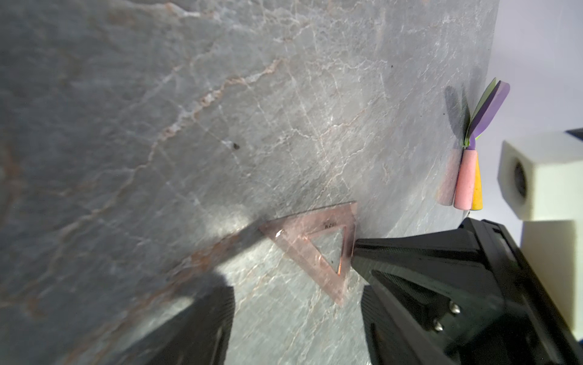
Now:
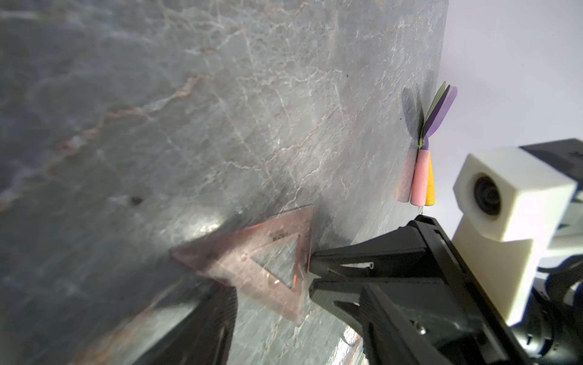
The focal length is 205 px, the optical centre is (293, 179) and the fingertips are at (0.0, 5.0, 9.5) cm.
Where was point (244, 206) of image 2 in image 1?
[303, 169]
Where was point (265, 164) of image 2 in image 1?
[320, 136]
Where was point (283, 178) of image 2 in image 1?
[333, 151]
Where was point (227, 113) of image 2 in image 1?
[296, 89]
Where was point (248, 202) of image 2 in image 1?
[306, 166]
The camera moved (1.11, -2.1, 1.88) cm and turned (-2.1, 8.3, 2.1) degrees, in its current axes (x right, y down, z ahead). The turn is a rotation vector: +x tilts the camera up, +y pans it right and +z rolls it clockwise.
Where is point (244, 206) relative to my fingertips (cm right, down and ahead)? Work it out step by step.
In image 1: (303, 169)
Lens distortion: small
Without the rotation = (303, 169) rotated by (2.1, -8.3, -2.1) degrees = (273, 162)
Shift in y = 162 - 206 = -44 px
Pixels from centre = 162 - 179 = -17 px
Depth = (focal length · move down - pixels from centre · move ahead) / shift = (205 · (-2.1) - (-17) · 1.88) / (-44) = (-430.5 - (-31.96)) / (-44) = -398.54 / (-44) = 9.1 cm
Right of the camera = (x - centre x) · depth / focal length = (244 - 293) · 9.1 / 205 = -2.2 cm
Down from the camera = (y - centre y) · depth / focal length = (206 - 179) · 9.1 / 205 = 1.2 cm
From the fingertips = (right, down, depth) - fingertips = (-2.2, 1.2, 9.1) - (0.0, 5.0, 9.5) = (-2.2, -3.8, -0.4) cm
Between the fingers? no
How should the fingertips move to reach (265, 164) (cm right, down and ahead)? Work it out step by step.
In image 1: (320, 136)
Lens distortion: small
Without the rotation = (320, 136) rotated by (2.1, -8.3, -2.1) degrees = (289, 128)
Shift in y = 128 - 164 = -36 px
Pixels from centre = 128 - 179 = -51 px
Depth = (focal length · move down - pixels from centre · move ahead) / shift = (205 · (-2.1) - (-51) · 1.88) / (-36) = (-430.5 - (-95.88)) / (-36) = -334.62 / (-36) = 9.3 cm
Right of the camera = (x - centre x) · depth / focal length = (265 - 293) · 9.3 / 205 = -1.3 cm
Down from the camera = (y - centre y) · depth / focal length = (164 - 179) · 9.3 / 205 = -0.7 cm
From the fingertips = (right, down, depth) - fingertips = (-1.3, -0.7, 9.3) - (0.0, 5.0, 9.5) = (-1.3, -5.7, -0.2) cm
Between the fingers? no
